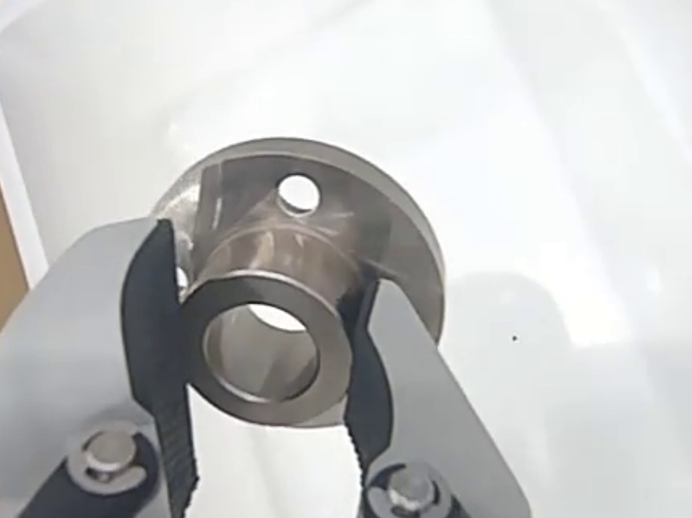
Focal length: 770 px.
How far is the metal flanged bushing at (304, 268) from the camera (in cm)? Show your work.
Actual span ≈ 5.0 cm
Edge pixels: (279, 139), (334, 421)
Apparent span = √((334 - 279)² + (421 - 139)²) = 287 px
Distance = focal length · actual span / apparent span = 770 · 5.0 / 287 = 13.4 cm
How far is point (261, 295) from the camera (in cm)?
12.7
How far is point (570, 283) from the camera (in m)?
0.252
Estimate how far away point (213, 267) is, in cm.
13.0
